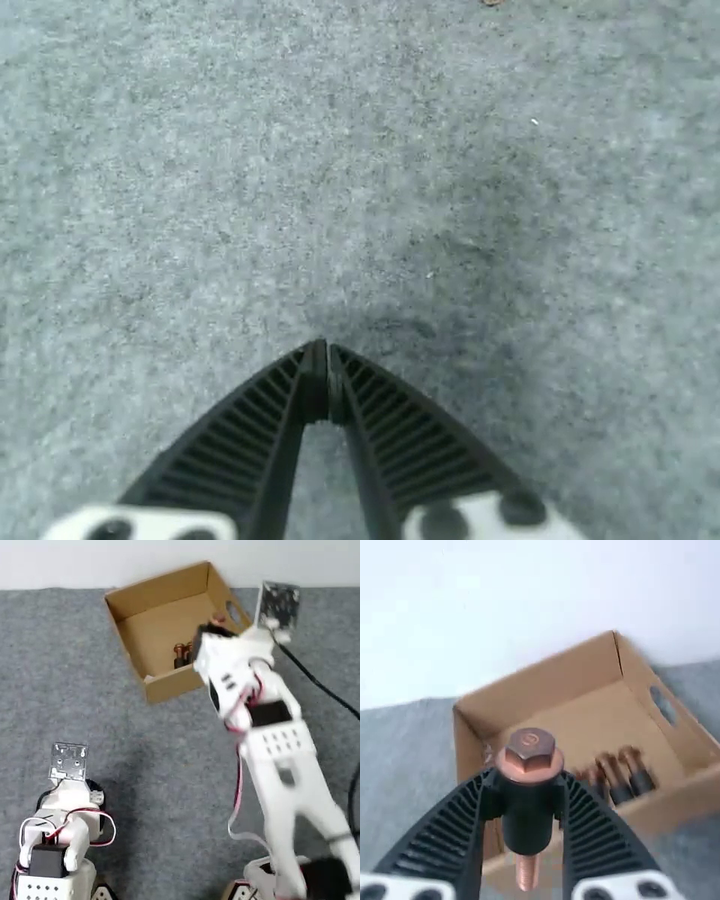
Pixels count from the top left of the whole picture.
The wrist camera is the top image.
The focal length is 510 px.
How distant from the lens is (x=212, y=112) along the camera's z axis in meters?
0.188

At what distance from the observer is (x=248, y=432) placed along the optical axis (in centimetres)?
9.9

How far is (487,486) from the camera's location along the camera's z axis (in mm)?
81

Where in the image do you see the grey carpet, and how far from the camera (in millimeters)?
(338, 169), 180 millimeters

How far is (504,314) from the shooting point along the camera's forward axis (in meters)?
0.163

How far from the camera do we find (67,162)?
0.181m

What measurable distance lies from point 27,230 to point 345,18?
0.460ft

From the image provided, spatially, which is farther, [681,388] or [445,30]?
[445,30]

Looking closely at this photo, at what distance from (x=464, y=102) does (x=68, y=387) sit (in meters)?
0.165

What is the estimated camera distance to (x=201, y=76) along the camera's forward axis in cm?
19.3

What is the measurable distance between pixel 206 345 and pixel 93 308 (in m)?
0.039

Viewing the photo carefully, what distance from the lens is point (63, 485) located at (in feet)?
0.484

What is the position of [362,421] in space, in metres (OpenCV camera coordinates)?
(0.001, 0.030, 0.100)

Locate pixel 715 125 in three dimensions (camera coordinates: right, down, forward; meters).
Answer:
(0.129, -0.052, 0.184)

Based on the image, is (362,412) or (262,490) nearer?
(262,490)

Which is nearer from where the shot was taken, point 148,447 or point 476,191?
point 148,447

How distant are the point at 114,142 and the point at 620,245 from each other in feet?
0.591

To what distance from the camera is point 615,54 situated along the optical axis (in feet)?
0.637
